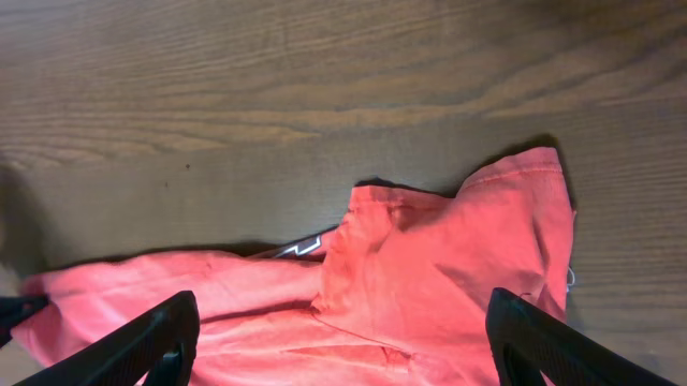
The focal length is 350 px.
Taking depth into account, what's the distance between point [580, 123] and point [69, 249] (meters)? Round it. Leave out the unit.

0.59

Distance between point [645, 326] and point [367, 121] please
(Unit: meters) Round it. Leave out the unit.

0.26

Range to point [61, 224] (meters)? Round it. Leave out the unit.

0.46

What is the distance between the camera and point [370, 70] (meters)? Round it. Leave out the unit.

0.30

